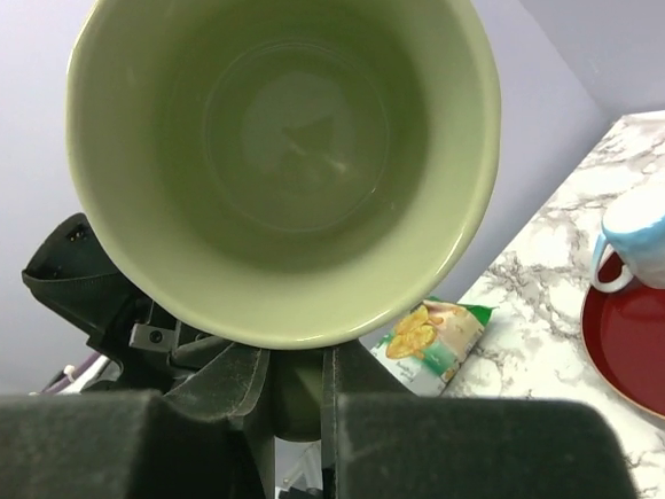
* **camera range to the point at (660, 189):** 19 inches
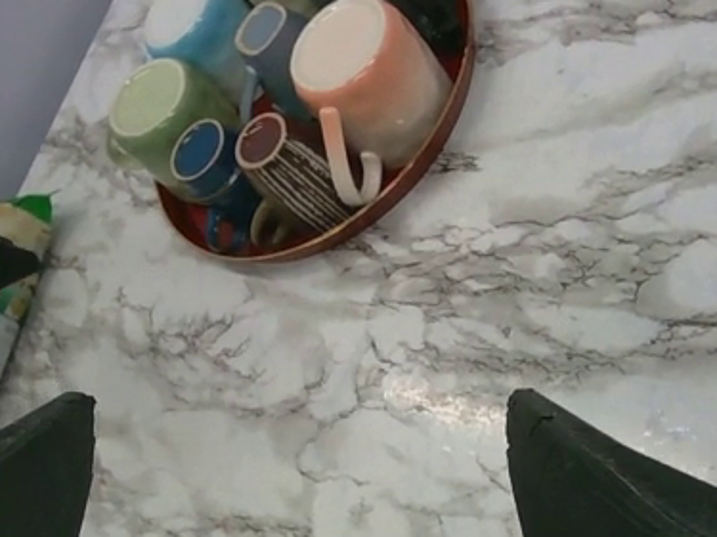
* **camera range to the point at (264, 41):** 21 inches
